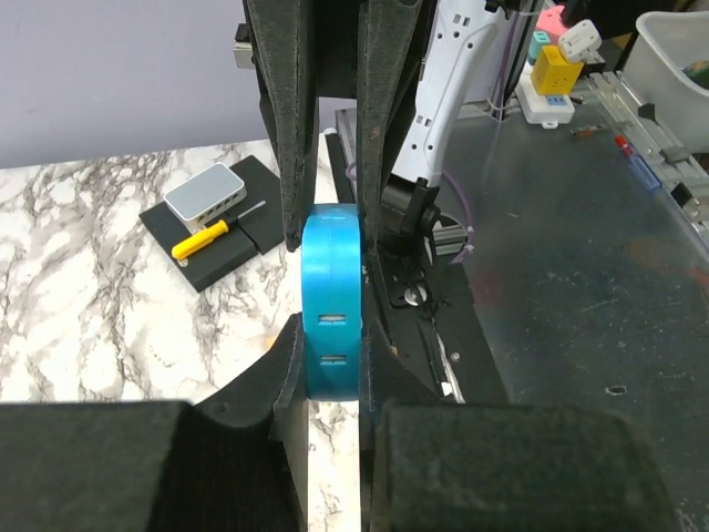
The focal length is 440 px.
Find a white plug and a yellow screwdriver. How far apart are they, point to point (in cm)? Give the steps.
White plug: pixel (582, 39), depth ≈ 71.9 cm
Yellow screwdriver: pixel (205, 237), depth ≈ 59.9 cm
Gap across the image ≈ 67.9 cm
Depth gap = 71.9 − 59.9 = 12.0 cm
Total distance = √(gap across the image² + depth gap²) = √(67.9² + 12.0²) = 69.0 cm
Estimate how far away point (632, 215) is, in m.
0.681
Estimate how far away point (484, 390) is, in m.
0.527
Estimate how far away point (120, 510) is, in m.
0.034
